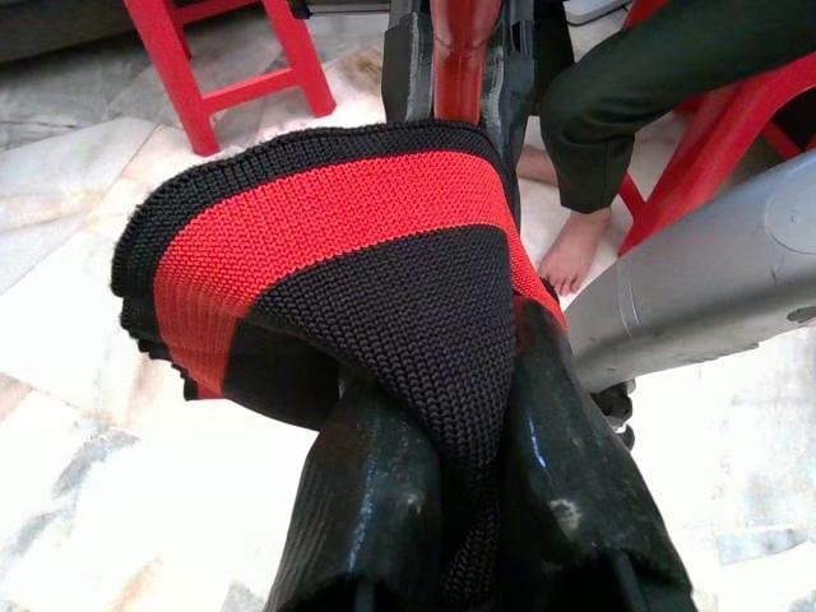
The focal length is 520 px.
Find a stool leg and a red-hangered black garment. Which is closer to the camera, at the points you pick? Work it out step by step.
Stool leg: pixel (194, 111), depth ≈ 96.1 cm
Red-hangered black garment: pixel (293, 260), depth ≈ 6.6 cm
Comparison: 6.6 < 96.1
Answer: red-hangered black garment
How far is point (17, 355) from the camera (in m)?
1.01
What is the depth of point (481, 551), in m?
0.06
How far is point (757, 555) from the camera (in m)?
0.80
